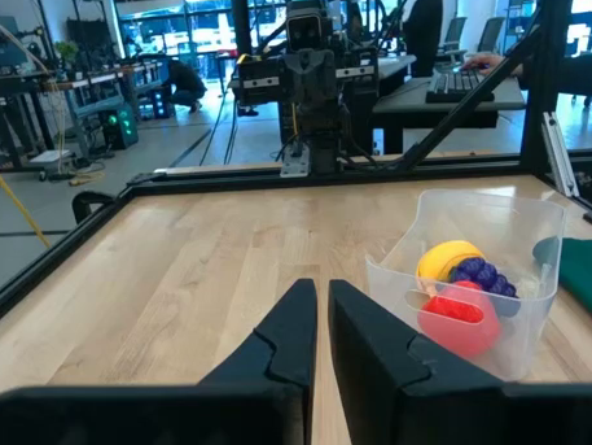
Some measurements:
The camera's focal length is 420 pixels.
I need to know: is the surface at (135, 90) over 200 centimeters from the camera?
Yes.
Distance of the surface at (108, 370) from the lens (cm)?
It's about 36.1 centimeters away.
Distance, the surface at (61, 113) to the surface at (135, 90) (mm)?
approx 963 millimeters
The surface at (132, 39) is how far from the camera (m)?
4.672 meters or so.
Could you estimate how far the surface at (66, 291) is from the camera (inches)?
It's about 19.3 inches away.
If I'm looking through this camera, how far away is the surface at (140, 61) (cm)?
Close to 466.0 centimeters.
